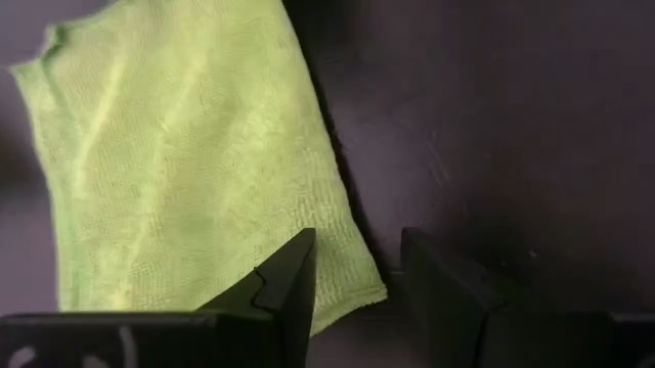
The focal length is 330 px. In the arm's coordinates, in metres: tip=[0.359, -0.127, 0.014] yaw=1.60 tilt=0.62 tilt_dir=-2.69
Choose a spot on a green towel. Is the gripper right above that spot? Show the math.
Green towel: at (182, 141)
Where the gripper would land: (374, 246)
Error right in the picture ≈ -0.077 m
Error up in the picture ≈ 0.044 m
Picture right, in the arm's axes = (cos(yaw), sin(yaw)) = (cos(1.60), sin(1.60)) = (-0.029, 1.000)
Picture up, in the arm's axes = (-sin(yaw), cos(yaw)) = (-1.000, -0.029)
Move = error right × picture right + error up × picture up = -0.077 × (-0.029, 1.000) + 0.044 × (-1.000, -0.029) = (-0.042, -0.078) m
Goal = tip + move = (0.359, -0.127) + (-0.042, -0.078) = (0.317, -0.205) m
Distance to move = √((-0.042)² + (-0.078)²) = 0.089 m
Lined up (within 0.02 m)? 0.089 ≥ 0.02, so no
